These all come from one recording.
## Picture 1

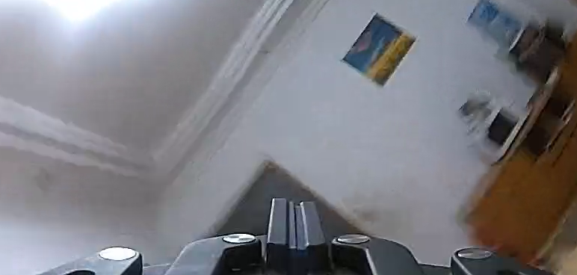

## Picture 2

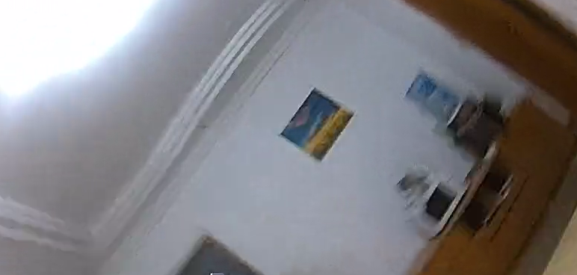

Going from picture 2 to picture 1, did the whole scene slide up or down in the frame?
Up.
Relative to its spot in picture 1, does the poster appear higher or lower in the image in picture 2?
Lower.
